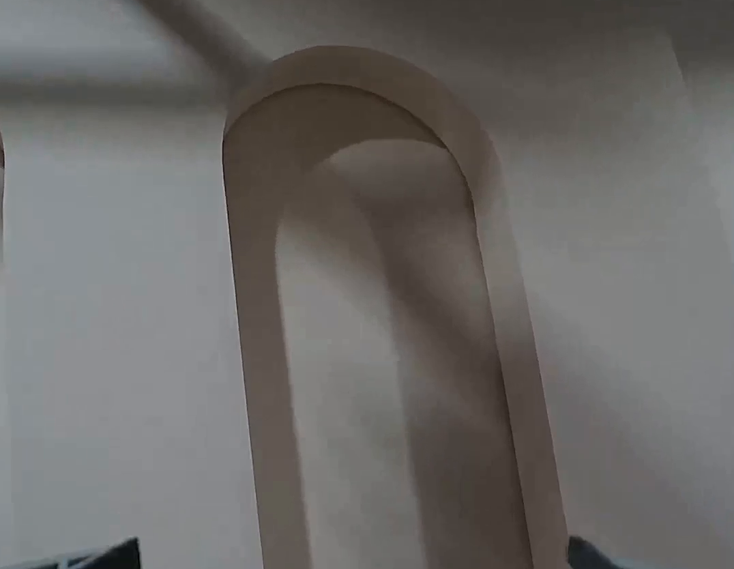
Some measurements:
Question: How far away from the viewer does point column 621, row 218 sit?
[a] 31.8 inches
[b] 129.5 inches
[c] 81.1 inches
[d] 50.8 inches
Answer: c

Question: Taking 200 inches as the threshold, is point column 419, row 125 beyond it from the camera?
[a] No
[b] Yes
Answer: a

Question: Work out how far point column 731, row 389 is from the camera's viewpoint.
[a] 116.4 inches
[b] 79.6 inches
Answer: b

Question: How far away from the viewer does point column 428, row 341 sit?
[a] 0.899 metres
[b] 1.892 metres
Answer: b

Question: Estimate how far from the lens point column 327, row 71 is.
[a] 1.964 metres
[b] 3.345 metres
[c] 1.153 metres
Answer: a

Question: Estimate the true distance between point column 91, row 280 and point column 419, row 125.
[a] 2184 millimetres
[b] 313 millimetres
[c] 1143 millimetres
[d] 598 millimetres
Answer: c

